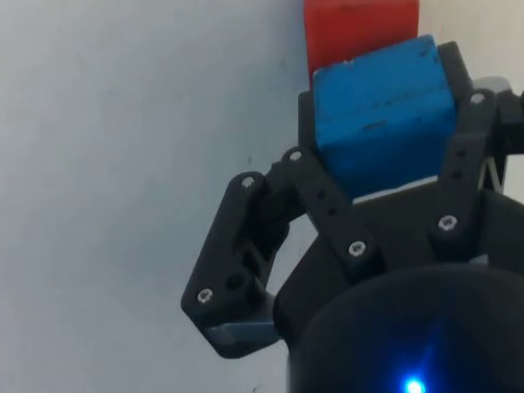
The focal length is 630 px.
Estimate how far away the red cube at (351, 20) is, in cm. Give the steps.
True size ~ 4.8 cm
Edge pixels: (305, 23), (418, 16)
Apparent size = sqrt((418 - 305)**2 + (23 - 16)**2) = 113 px
Distance from the camera = focal length * true size / apparent size = 630 * 4.8 / 113 = 26.8 cm
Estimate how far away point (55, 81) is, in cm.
34.7
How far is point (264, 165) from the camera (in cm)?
38.2
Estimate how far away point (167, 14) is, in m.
0.320
